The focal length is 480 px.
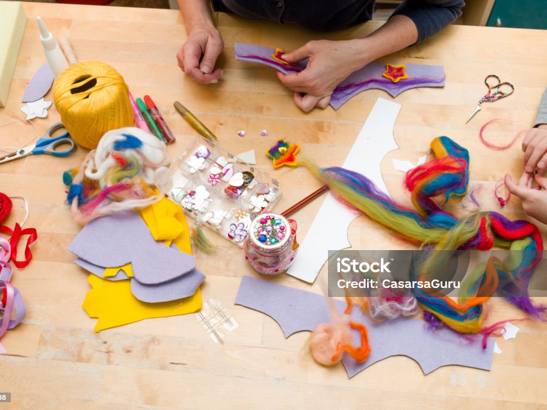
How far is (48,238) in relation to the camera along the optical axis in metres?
1.03

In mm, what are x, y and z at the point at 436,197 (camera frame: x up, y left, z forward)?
(16, -356, 1047)

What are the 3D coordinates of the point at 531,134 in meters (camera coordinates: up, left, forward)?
(0.16, -0.59, 1.10)

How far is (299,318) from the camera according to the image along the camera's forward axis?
0.95 meters

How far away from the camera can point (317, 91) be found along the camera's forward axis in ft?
3.78

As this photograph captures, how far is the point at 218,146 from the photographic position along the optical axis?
43.7 inches

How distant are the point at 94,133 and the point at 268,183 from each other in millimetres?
401

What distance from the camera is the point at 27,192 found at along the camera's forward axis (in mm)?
1076

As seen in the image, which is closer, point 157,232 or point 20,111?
point 157,232

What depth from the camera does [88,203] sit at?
1020mm

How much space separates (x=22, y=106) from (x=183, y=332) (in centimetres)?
71

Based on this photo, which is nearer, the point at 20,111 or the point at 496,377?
the point at 496,377

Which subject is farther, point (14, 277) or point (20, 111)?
point (20, 111)

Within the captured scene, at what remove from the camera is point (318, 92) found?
115cm

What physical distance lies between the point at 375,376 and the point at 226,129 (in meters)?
0.64

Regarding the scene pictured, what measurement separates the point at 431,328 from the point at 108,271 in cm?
66

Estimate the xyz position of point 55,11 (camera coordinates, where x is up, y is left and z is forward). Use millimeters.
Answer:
(531, 597, 1299)

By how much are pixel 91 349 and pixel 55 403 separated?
0.11 meters

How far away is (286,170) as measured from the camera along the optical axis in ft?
3.63

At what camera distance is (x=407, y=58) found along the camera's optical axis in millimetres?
1251

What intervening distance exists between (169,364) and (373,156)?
64cm
